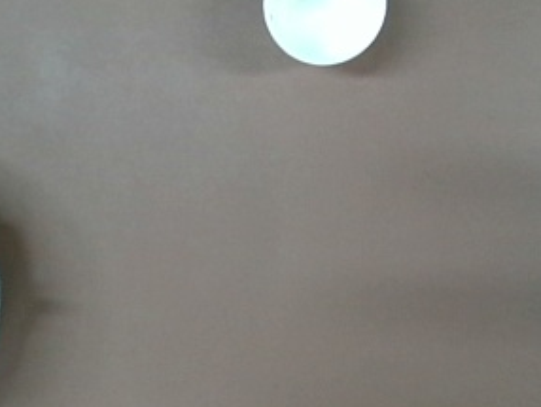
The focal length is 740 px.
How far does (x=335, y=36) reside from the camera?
50.1 cm

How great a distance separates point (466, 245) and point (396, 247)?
5.4 cm

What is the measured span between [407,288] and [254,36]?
0.225 meters

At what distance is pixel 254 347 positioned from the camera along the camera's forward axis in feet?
1.899

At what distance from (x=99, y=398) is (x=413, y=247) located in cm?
28.0

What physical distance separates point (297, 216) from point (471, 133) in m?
0.146

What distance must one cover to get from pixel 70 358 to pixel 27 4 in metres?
0.276

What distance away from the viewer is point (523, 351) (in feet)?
1.859

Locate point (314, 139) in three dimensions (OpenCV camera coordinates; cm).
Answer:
(3.4, -4.8, 56.0)

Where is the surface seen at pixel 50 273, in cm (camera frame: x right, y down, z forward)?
(-17.4, 5.6, 58.3)

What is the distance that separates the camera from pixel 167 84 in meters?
0.563

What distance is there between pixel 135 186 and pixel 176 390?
0.167m

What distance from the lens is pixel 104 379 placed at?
0.589 metres

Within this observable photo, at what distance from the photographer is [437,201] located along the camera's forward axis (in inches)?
22.02

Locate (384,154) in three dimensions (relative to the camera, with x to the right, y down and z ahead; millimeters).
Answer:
(87, -37, 558)

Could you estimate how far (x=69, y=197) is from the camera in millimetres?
576

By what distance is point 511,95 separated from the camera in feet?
1.800

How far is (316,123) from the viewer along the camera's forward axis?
559mm
